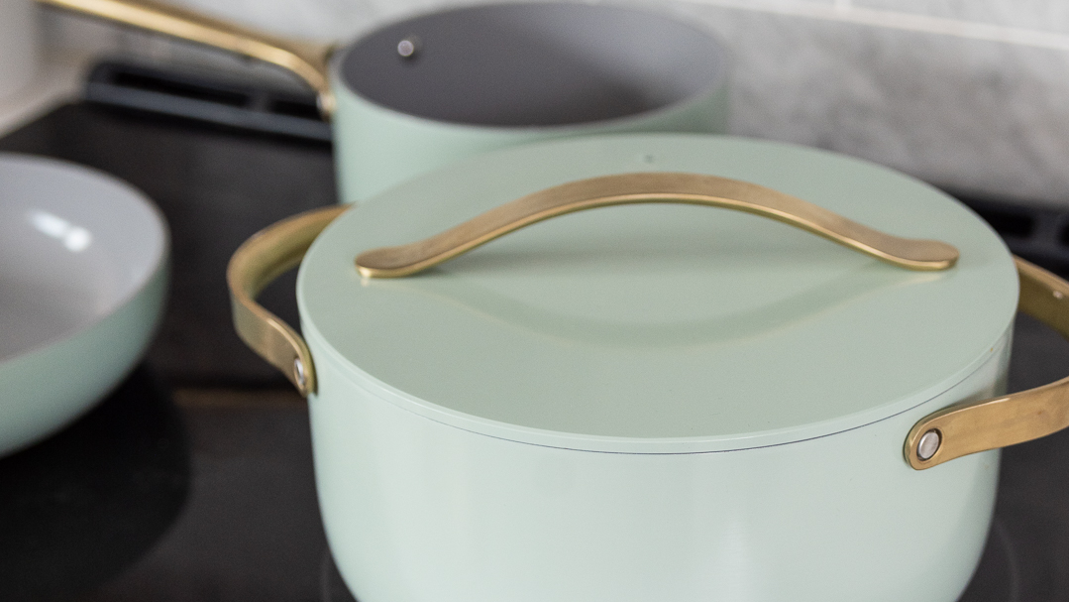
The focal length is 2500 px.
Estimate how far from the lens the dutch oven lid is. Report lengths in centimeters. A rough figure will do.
91 cm
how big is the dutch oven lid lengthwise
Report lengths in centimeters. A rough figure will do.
26 cm
